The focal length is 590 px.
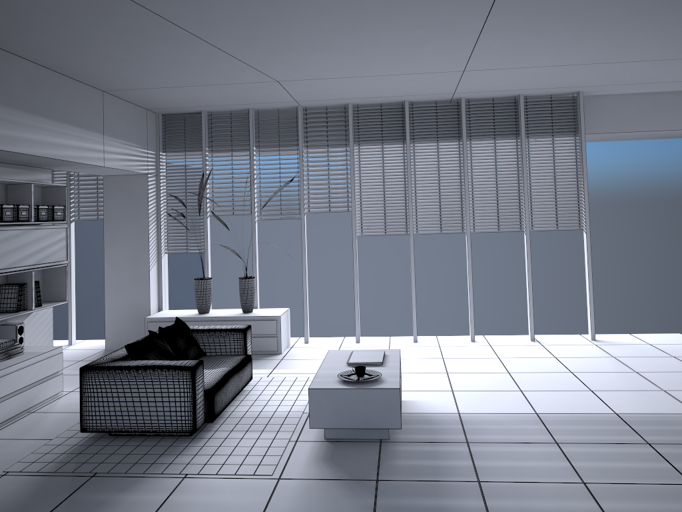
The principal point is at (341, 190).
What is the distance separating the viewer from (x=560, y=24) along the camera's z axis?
4626mm

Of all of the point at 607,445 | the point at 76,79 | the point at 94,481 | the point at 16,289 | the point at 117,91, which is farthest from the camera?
the point at 117,91

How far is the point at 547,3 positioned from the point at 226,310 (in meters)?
5.29

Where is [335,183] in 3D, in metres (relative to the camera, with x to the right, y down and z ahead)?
(-0.07, -0.09, 7.66)

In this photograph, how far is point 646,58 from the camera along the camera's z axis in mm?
5770

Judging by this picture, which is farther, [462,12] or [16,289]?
[16,289]

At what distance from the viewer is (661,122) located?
7.47 metres

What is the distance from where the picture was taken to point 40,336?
242 inches

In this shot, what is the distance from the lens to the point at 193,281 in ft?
64.0

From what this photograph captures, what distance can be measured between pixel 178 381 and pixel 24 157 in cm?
260

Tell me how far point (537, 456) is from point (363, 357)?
160cm

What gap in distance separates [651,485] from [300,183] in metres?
5.12

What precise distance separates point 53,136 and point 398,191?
4.06 meters

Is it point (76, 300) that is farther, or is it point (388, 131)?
point (76, 300)

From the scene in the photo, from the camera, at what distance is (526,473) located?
141 inches

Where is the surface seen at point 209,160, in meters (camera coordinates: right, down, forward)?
(-1.76, -0.41, 7.85)

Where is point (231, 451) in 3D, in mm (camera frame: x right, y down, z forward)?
(-757, 1801, 4054)

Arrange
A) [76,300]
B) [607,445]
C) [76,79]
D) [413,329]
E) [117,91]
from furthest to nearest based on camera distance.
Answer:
[76,300], [413,329], [117,91], [76,79], [607,445]

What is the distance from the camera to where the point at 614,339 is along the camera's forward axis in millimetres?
7180

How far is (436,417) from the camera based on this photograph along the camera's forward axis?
4.61m

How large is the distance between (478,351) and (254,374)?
8.44ft

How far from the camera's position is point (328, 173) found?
768cm

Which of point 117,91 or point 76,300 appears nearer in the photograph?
point 117,91
